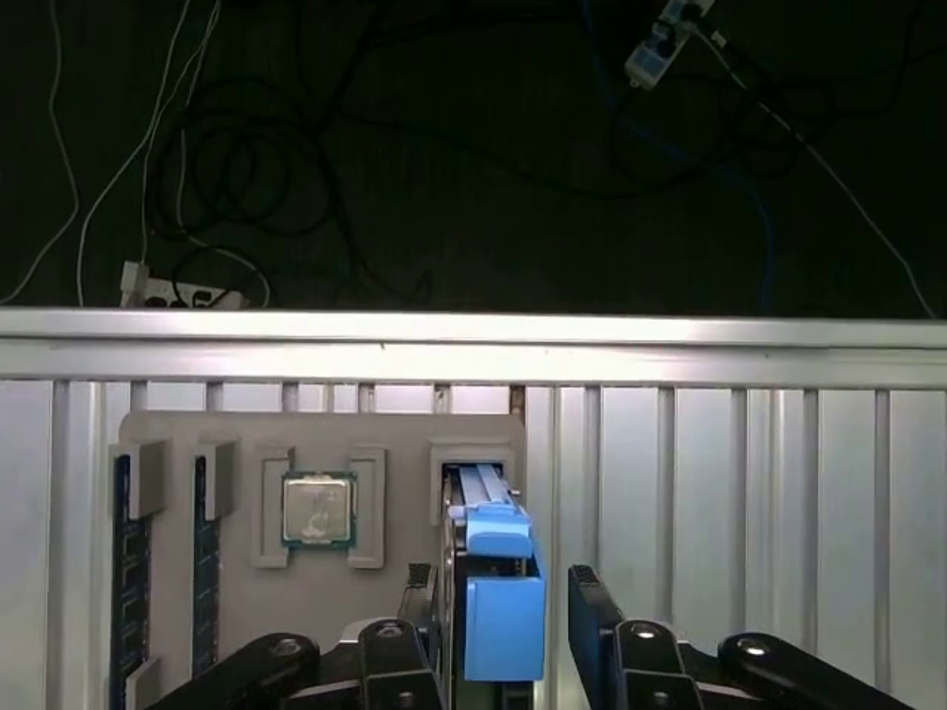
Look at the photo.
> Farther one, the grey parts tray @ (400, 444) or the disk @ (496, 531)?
The grey parts tray
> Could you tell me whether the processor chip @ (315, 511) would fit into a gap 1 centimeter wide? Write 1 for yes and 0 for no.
0
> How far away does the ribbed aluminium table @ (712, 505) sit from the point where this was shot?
31.4 centimeters
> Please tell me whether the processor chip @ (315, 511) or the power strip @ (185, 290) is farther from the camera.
The power strip
